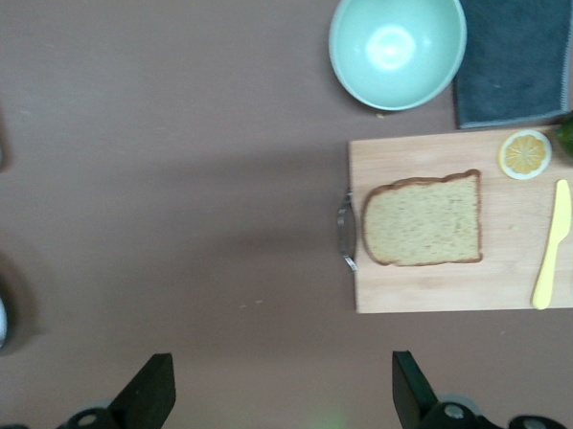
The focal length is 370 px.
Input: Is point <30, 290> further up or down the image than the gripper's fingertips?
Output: up
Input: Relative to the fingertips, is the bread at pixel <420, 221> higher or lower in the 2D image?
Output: higher
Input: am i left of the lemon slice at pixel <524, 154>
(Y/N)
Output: Y
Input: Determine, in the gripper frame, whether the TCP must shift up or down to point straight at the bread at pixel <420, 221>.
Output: up
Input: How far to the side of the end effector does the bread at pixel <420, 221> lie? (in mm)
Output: right by 149 mm
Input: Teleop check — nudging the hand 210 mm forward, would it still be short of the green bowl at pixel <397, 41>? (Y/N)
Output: Y
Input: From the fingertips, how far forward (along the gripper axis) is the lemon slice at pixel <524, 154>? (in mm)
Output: 279 mm
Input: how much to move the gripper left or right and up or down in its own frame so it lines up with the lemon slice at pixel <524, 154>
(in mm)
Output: right by 266 mm, up by 108 mm
